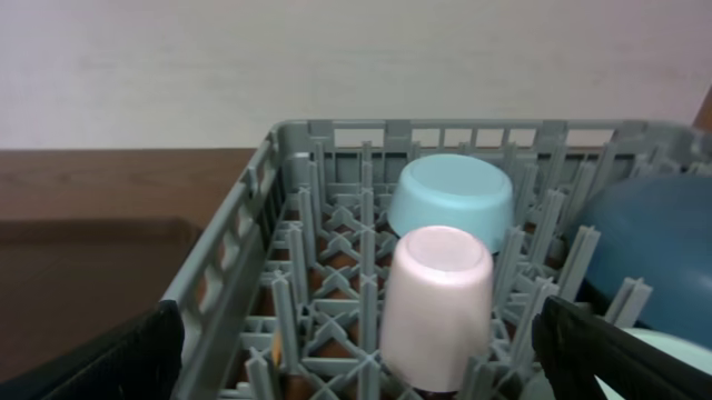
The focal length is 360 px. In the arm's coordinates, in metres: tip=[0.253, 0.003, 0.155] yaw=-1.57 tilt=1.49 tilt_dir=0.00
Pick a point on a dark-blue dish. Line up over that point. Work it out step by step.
Dark-blue dish: at (652, 240)
Spot straight below the gripper: below the image
Gap right in the image ≈ 0.198 m
Gap up in the image ≈ 0.132 m
Image right, in the arm's axes = (cos(yaw), sin(yaw)) = (cos(-1.57), sin(-1.57)) = (0.001, -1.000)
Image up, in the arm's axes = (-sin(yaw), cos(yaw)) = (1.000, 0.001)
Move = gap right * image right + gap up * image up = 0.198 * (0.001, -1.000) + 0.132 * (1.000, 0.001) = (0.132, -0.198) m
Goal = tip + move = (0.253, 0.003) + (0.132, -0.198) = (0.385, -0.195) m
Distance to move = sqrt(0.132^2 + (-0.198)^2) = 0.238 m
Lined up before moving (within 0.02 m)? 0.238 >= 0.02, so no
